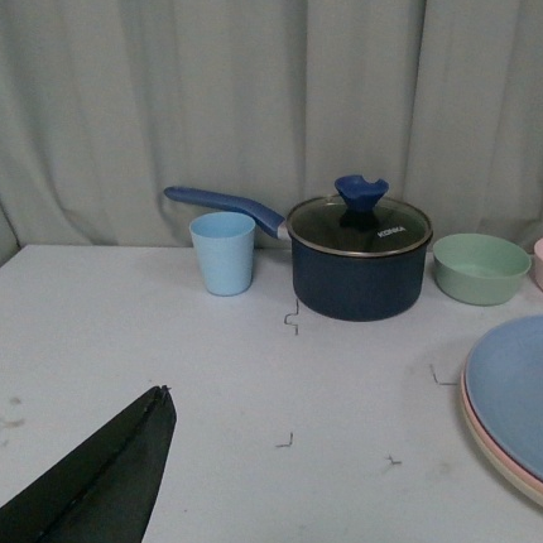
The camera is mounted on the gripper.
What is the distance between the camera and the blue plate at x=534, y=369?
a. 170 mm b. 288 mm c. 489 mm d. 829 mm
=> c.
My fingers vs the blue plate: how far apart, left to right?
a. 198 mm right b. 198 mm left
=> a.
